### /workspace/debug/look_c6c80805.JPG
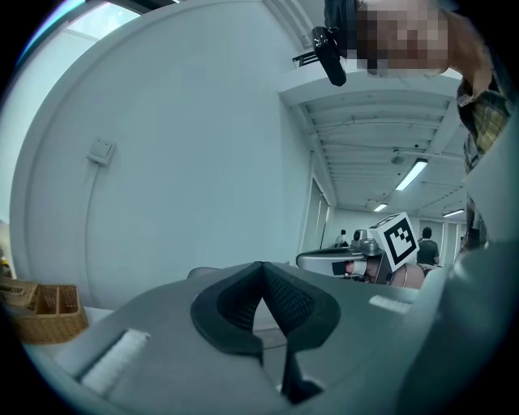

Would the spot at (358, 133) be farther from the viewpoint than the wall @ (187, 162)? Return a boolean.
True
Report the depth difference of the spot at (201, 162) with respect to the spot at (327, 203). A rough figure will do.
-360 centimetres.
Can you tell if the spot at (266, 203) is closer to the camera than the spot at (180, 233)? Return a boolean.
False
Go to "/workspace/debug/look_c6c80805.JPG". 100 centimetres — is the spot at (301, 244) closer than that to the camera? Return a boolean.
False
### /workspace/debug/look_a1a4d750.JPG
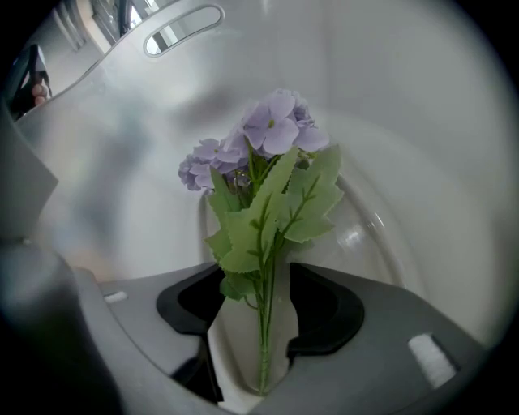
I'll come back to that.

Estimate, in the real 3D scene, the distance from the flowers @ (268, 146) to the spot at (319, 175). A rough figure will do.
4 centimetres.
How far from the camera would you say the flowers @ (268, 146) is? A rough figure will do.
8 centimetres.
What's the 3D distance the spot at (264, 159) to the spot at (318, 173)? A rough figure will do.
4 centimetres.
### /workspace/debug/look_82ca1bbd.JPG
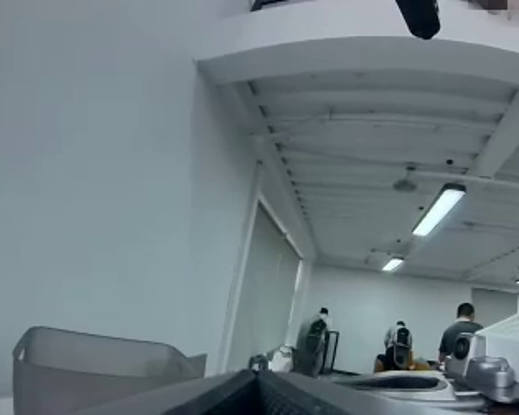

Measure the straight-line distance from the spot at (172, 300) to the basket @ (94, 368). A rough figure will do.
78 centimetres.
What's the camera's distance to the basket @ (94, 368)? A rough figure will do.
45 centimetres.
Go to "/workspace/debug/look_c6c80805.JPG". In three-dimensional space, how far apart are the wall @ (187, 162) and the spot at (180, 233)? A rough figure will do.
31 centimetres.
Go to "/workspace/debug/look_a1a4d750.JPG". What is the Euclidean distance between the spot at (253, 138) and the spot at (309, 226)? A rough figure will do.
7 centimetres.
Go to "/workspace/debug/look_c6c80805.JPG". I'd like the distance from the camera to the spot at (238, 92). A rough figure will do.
63 centimetres.
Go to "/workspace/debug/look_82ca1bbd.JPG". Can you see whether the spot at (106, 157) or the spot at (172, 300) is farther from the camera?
The spot at (172, 300).
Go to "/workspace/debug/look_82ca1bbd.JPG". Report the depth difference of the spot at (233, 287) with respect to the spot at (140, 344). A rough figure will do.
137 centimetres.
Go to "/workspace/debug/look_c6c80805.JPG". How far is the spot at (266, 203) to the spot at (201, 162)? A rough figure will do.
58 centimetres.
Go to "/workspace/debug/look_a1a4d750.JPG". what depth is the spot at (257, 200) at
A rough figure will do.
7 centimetres.
